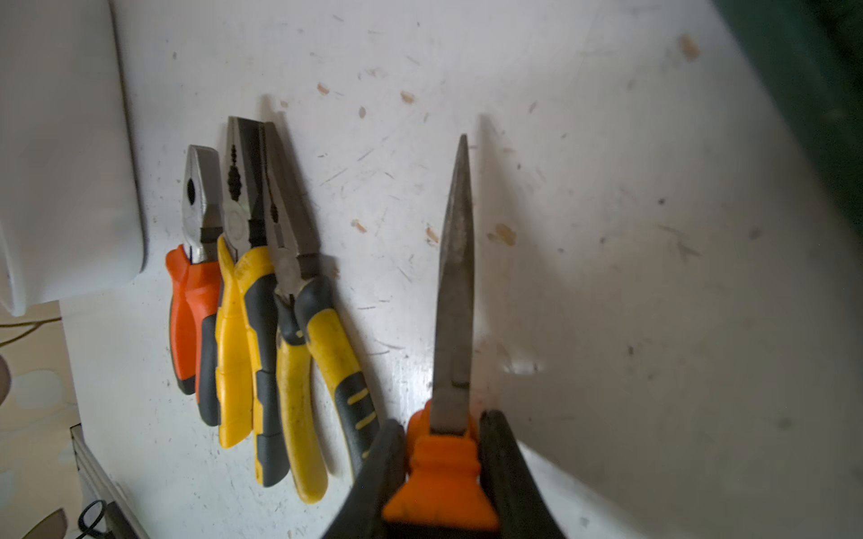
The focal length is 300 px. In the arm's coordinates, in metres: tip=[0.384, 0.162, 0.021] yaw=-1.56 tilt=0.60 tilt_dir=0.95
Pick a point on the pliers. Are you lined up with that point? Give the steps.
Pliers: pixel (190, 262)
Going straight down, the gripper lands at: (457, 413)
Gap right in the picture ≈ -0.160 m
Gap up in the picture ≈ 0.041 m
Picture right, in the arm's axes = (cos(yaw), sin(yaw)) = (cos(-1.56), sin(-1.56)) = (0.011, -1.000)
Picture up, in the arm's axes = (-sin(yaw), cos(yaw)) = (1.000, 0.011)
Move = gap right · picture right + gap up · picture up = -0.160 · (0.011, -1.000) + 0.041 · (1.000, 0.011) = (0.039, 0.160) m
New position = tip + move = (0.384, 0.162) + (0.039, 0.160) = (0.423, 0.322) m
Distance to move = √(0.039² + 0.160²) = 0.165 m
Lined up (within 0.02 m)? 0.165 ≥ 0.02, so no
